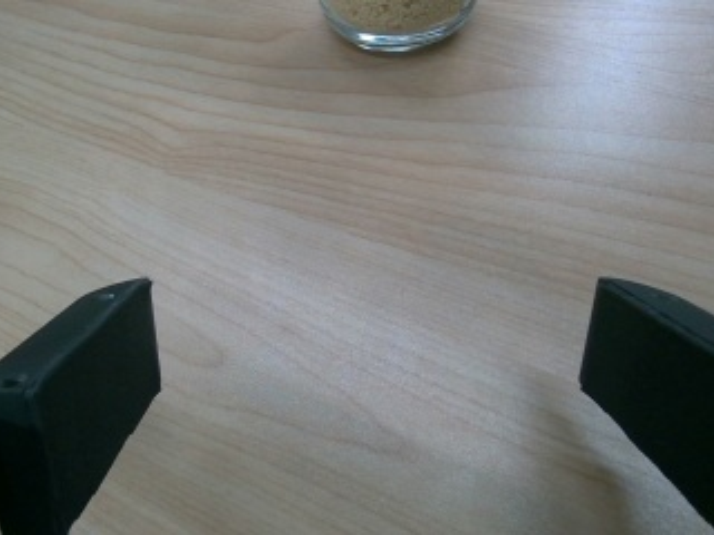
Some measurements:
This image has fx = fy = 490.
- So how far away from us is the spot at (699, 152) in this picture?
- Somewhere near 148 mm.
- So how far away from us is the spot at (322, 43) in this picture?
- Somewhere near 188 mm.
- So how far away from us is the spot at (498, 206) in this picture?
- Somewhere near 141 mm.
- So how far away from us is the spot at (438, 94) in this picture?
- Somewhere near 168 mm.
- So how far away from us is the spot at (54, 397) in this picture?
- Somewhere near 58 mm.
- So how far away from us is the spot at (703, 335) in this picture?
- Somewhere near 72 mm.
